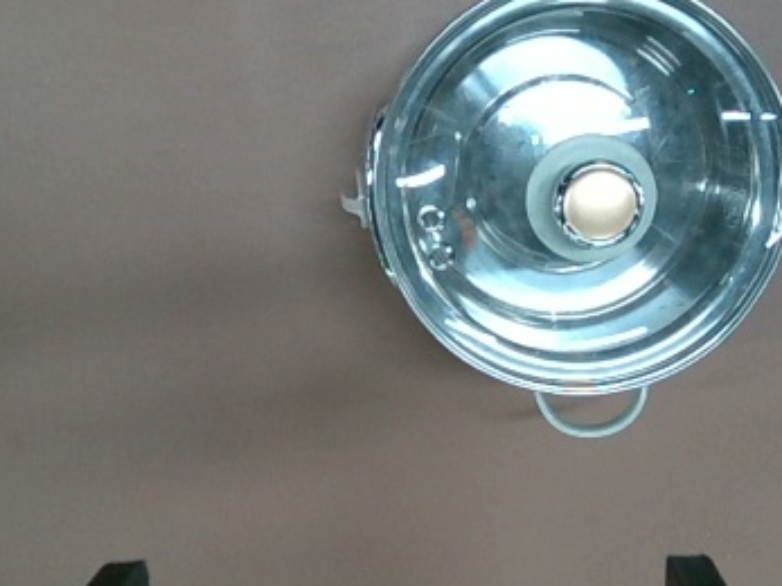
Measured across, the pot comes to 24 centimeters.
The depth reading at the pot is 44 centimeters.
